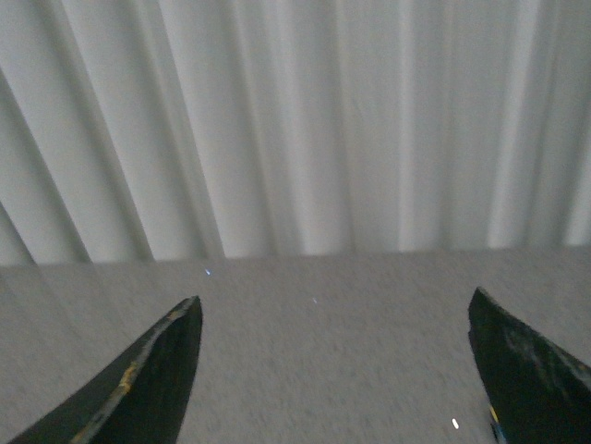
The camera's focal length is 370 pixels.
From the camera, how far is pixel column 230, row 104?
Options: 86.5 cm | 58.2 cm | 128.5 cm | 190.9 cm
58.2 cm
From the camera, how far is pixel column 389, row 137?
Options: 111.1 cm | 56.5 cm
56.5 cm
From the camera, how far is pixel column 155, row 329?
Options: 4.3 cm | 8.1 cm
8.1 cm
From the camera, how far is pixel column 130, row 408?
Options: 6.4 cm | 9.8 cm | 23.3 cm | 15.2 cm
6.4 cm
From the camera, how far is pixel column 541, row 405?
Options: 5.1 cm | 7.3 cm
7.3 cm
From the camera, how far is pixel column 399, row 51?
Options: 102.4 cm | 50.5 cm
50.5 cm
